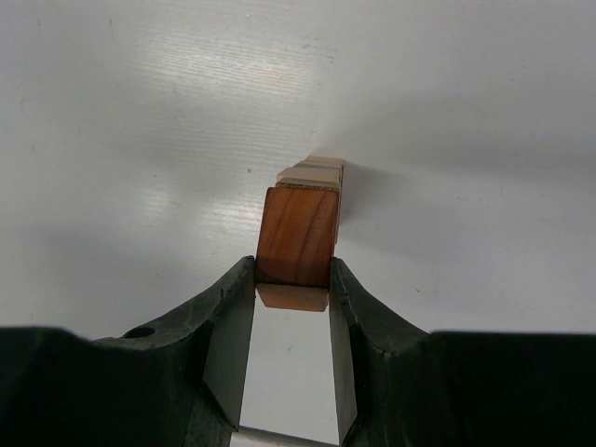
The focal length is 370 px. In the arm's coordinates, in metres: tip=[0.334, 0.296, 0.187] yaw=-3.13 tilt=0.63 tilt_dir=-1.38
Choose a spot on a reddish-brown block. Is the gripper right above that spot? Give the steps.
Reddish-brown block: pixel (296, 237)
Spot straight below the gripper: (292, 267)
Gap right in the picture ≈ 0.001 m
Gap up in the picture ≈ 0.012 m
Picture right, in the arm's axes = (cos(yaw), sin(yaw)) = (cos(-3.13), sin(-3.13)) = (-1.000, -0.012)
Picture up, in the arm's axes = (-sin(yaw), cos(yaw)) = (0.012, -1.000)
Move = gap right · picture right + gap up · picture up = 0.001 · (-1.000, -0.012) + 0.012 · (0.012, -1.000) = (-0.001, -0.012) m
Goal = tip + move = (0.334, 0.296) + (-0.001, -0.012) = (0.333, 0.284) m
Length of the move = √((-0.001)² + (-0.012)²) = 0.012 m
Lined up (within 0.02 m)? 0.012 < 0.02, so yes
